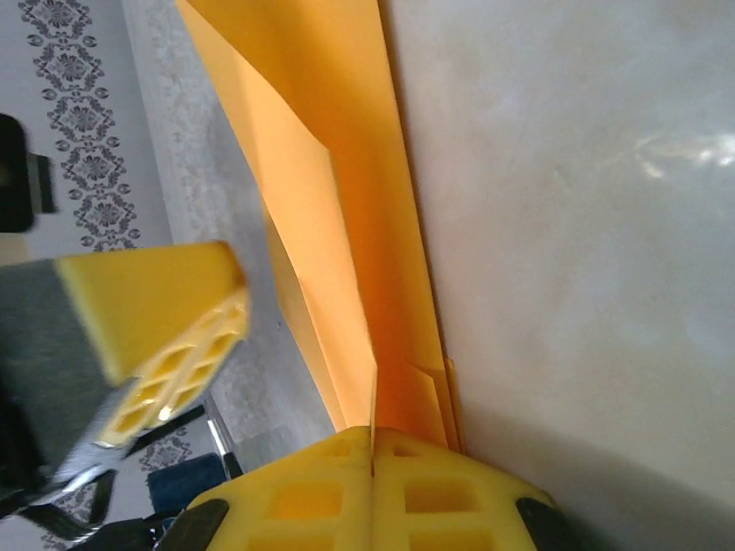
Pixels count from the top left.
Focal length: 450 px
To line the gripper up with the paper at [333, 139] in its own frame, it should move 0.7 cm to the left and 5.9 cm up.
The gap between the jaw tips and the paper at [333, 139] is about 6.3 cm.
